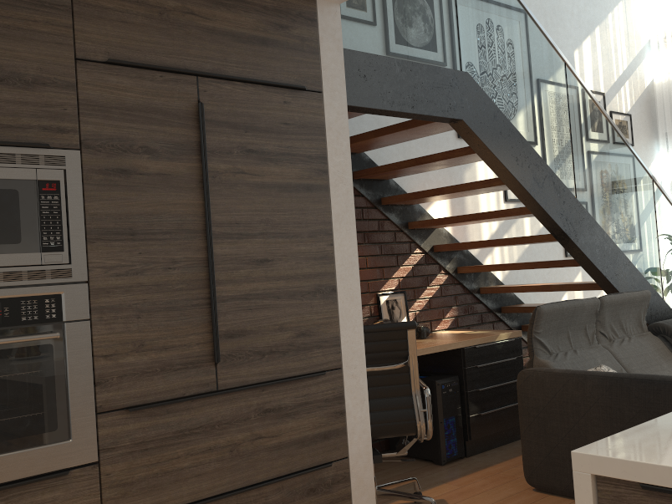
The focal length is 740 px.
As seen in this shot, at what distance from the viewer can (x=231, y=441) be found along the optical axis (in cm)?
270

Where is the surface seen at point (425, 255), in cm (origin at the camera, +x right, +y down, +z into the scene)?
(66, 2, 546)

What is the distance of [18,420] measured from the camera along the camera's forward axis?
12.9ft

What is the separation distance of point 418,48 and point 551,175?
123 cm

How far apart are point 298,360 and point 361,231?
223 centimetres

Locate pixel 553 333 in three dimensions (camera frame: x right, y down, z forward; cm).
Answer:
(123, 46, 417)

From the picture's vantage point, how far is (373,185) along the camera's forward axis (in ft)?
16.8

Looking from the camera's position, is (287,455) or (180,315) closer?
(180,315)

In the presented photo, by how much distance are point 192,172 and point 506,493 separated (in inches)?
98.3

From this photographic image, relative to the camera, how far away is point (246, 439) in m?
2.74

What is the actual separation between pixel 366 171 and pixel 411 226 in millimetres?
630

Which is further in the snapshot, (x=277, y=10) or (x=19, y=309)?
(x=277, y=10)

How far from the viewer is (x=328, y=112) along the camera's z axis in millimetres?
3109

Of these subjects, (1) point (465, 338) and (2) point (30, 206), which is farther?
(1) point (465, 338)

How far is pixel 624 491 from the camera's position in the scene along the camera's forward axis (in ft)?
4.74

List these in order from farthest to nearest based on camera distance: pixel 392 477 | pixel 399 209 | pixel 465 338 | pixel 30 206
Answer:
pixel 399 209, pixel 465 338, pixel 392 477, pixel 30 206

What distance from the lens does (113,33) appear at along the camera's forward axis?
2.50 meters

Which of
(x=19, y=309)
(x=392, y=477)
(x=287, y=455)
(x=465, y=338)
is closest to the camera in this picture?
(x=19, y=309)

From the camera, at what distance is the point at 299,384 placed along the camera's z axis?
9.57 ft

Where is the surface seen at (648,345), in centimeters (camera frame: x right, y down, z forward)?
(197, 59, 467)

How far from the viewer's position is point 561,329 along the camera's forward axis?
4209 millimetres

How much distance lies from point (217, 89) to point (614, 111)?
18.7ft

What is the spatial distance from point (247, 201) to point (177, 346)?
61 cm
